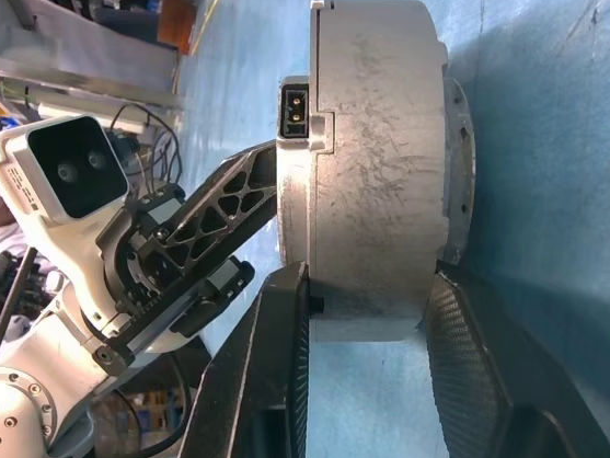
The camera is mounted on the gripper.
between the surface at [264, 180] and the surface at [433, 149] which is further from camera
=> The surface at [264, 180].
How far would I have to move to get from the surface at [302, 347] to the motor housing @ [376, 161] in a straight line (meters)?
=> I'd say 0.037 m.
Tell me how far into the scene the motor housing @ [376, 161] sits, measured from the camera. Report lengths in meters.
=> Looks like 0.083 m.
